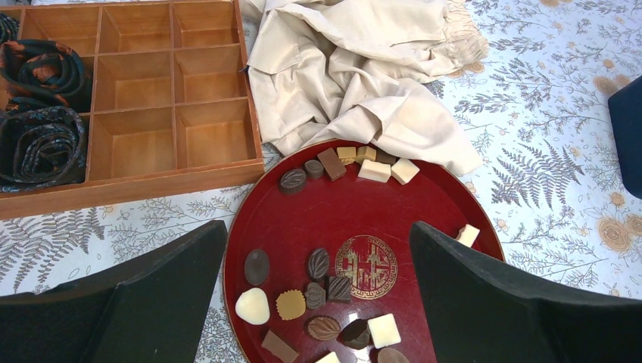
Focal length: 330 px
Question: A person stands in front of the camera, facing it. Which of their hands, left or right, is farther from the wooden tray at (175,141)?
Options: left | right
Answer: left

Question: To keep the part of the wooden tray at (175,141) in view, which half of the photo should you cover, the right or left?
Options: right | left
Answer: right

